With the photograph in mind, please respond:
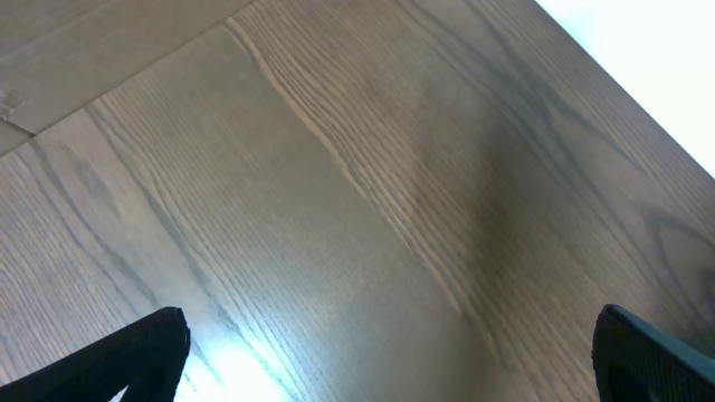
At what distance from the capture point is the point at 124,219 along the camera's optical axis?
0.394 meters

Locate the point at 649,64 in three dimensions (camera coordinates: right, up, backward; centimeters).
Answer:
(37.9, 18.0, -46.8)

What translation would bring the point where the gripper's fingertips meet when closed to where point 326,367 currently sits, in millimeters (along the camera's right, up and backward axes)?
(-33, -138, -278)

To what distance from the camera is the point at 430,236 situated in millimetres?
412

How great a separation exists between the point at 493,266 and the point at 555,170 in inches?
5.73

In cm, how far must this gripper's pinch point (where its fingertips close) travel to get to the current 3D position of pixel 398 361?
31.7

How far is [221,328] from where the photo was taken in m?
0.375

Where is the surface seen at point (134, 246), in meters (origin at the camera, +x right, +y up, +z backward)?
(-0.243, -0.048, -0.388)

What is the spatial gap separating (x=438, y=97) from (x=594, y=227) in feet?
0.797

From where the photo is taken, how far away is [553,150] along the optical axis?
44.6 centimetres

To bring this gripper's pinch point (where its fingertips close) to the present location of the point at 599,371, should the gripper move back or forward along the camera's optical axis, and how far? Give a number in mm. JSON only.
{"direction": "back", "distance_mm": 21}

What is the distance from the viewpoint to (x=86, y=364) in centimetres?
6.8

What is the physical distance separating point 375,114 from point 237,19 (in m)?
0.216

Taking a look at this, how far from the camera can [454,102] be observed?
452 millimetres

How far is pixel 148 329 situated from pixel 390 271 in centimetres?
33.0

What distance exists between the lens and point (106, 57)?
435mm

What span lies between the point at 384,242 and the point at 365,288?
5.4 centimetres

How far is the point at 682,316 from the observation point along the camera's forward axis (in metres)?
0.409

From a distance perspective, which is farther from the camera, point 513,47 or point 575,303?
point 513,47

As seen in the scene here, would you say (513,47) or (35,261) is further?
(513,47)

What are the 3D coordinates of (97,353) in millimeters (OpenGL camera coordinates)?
(-53, -30, -72)

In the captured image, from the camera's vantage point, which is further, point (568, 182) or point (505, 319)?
point (568, 182)

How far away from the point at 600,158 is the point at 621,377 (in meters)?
0.457

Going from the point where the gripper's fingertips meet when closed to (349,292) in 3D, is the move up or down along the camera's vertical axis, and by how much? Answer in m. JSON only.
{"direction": "down", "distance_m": 0.064}

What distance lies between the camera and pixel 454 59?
0.465 meters
